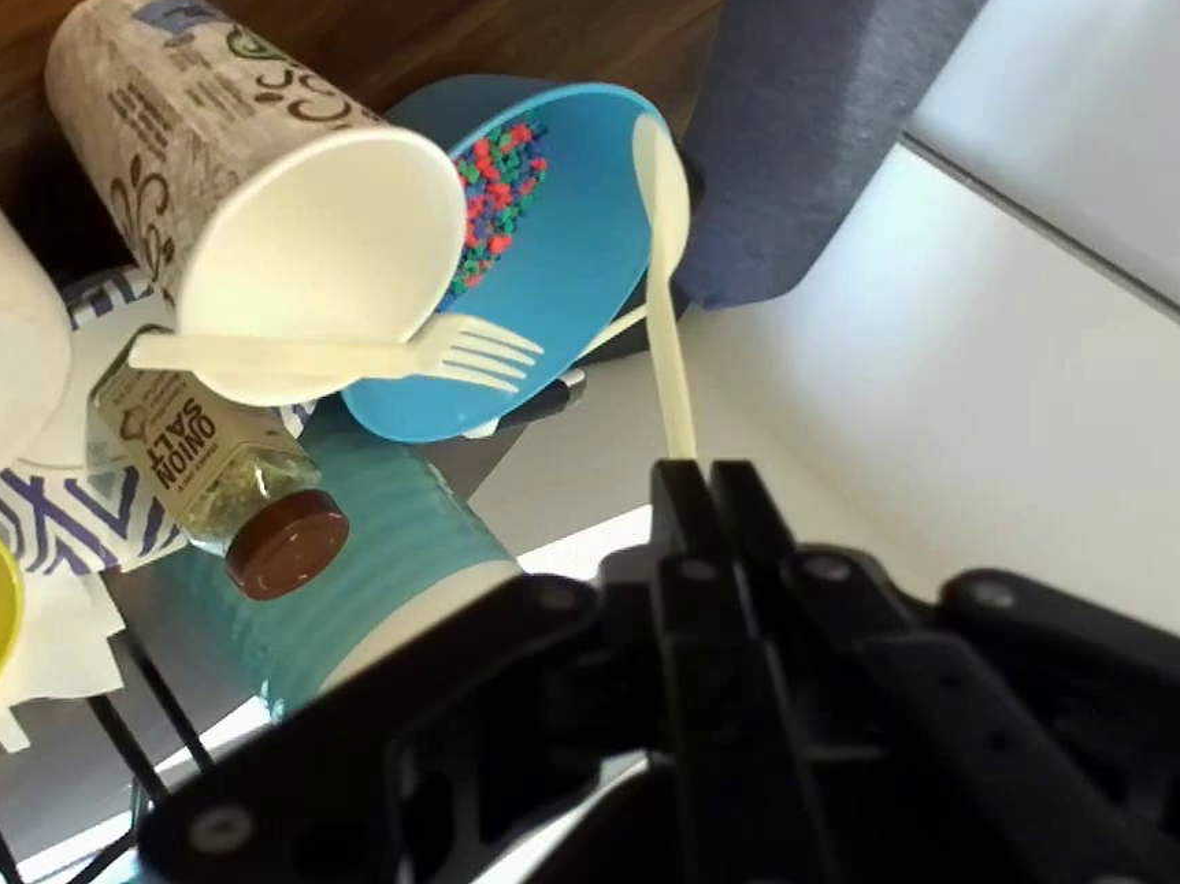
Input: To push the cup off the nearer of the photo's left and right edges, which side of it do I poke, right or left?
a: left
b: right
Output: b
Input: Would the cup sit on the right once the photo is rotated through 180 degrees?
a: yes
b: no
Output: a
